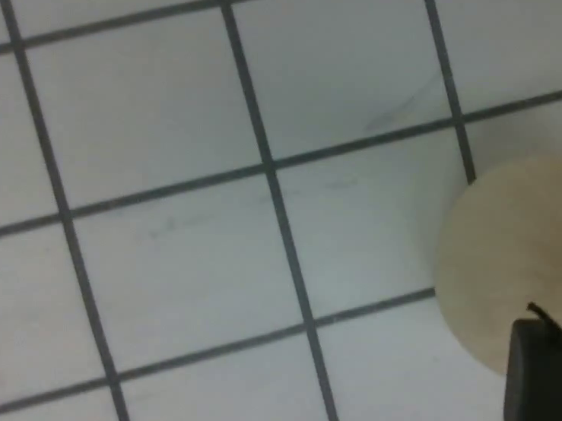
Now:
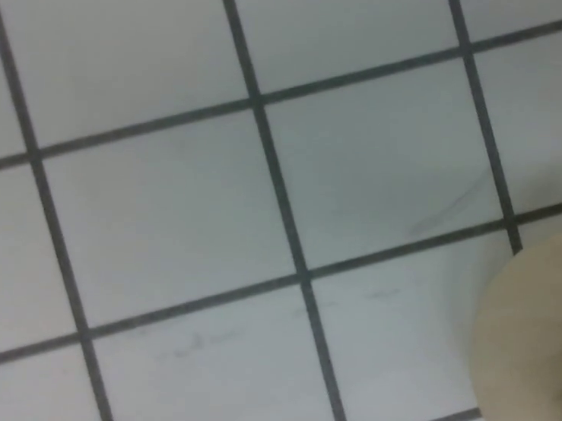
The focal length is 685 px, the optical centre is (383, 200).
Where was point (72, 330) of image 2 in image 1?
[54, 210]
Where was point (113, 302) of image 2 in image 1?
[92, 185]
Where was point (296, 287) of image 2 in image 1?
[262, 176]
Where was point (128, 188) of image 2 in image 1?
[106, 80]
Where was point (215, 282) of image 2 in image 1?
[187, 169]
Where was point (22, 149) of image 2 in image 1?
[6, 39]
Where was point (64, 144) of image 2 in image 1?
[45, 35]
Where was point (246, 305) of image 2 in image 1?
[215, 191]
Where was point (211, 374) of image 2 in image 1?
[183, 253]
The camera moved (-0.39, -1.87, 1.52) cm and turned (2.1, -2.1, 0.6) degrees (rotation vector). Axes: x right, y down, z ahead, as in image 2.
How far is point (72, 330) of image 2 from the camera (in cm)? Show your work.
Match in image 1: (54, 210)
Lens distortion: small
Without the rotation = (54, 210) rotated by (-2.1, 2.1, -0.6) degrees = (84, 238)
Disparity in y = 238 - 330 = -92 px
Pixels from centre = 238 - 200 = 38 px
Depth = (focal length · move down - pixels from centre · move ahead) / disparity = (685 · (-1.87) - 38 · 1.52) / (-92) = (-1280.95 - 57.76) / (-92) = -1338.71 / (-92) = 14.6 cm
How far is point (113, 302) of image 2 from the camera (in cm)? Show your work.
Match in image 1: (92, 185)
Lens distortion: small
Without the rotation = (92, 185) rotated by (-2.1, 2.1, -0.6) degrees = (121, 213)
Disparity in y = 213 - 302 = -89 px
Pixels from centre = 213 - 200 = 13 px
Depth = (focal length · move down - pixels from centre · move ahead) / disparity = (685 · (-1.87) - 13 · 1.52) / (-89) = (-1280.95 - 19.76) / (-89) = -1300.71 / (-89) = 14.6 cm
